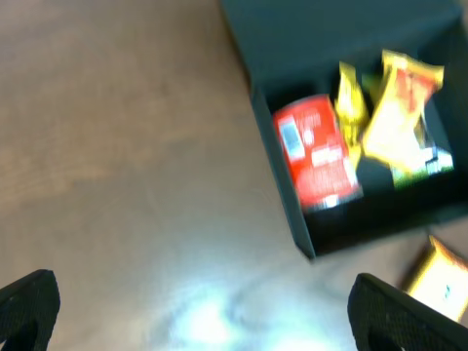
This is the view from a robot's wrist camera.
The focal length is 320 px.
### how far is the hand from the yellow wrapper @ (x=411, y=78) at the finger tips
Measure in inches.
13.0 inches away.

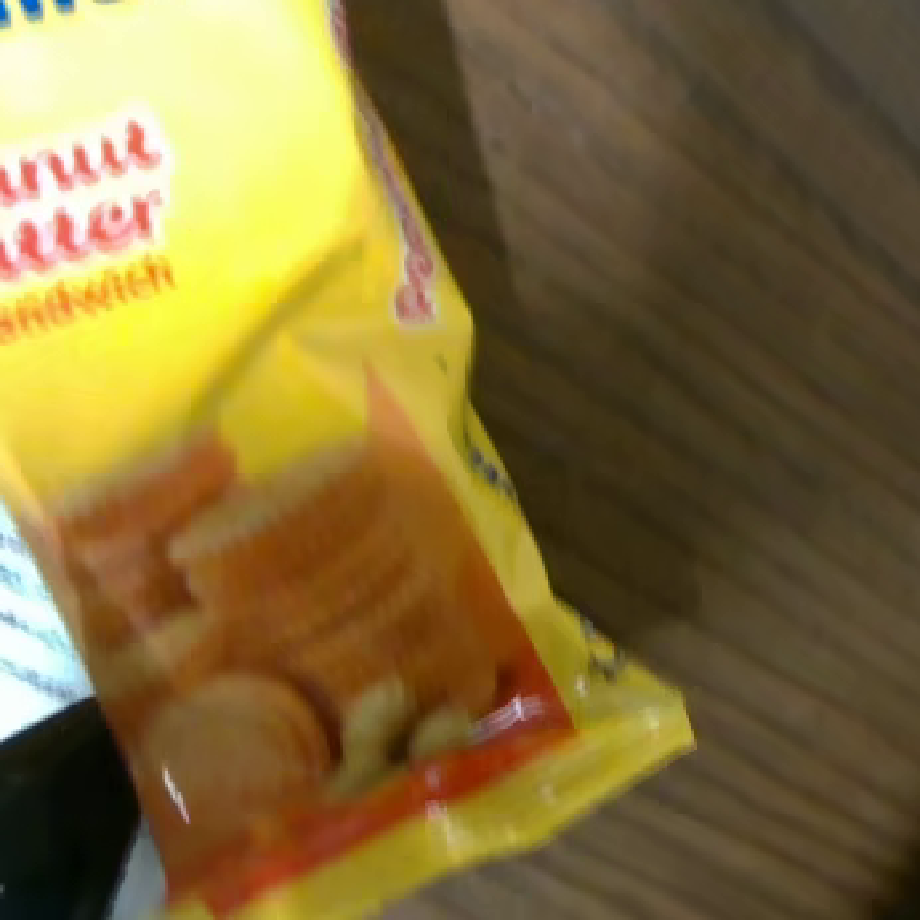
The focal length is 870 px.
### how far is the hand from the yellow packet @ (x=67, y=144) at the finger tips
Measure in inches.
2.9 inches away.

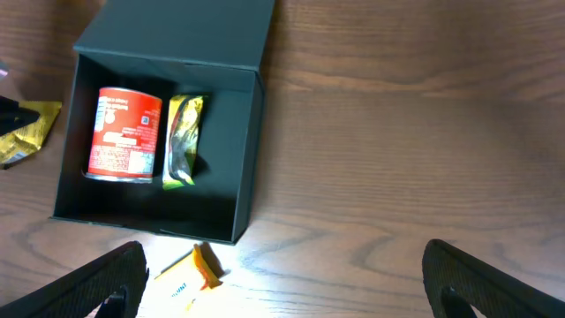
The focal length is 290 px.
### how far is the hand from the can @ (x=128, y=111) at the finger tips
Measure in inches.
11.2 inches away.

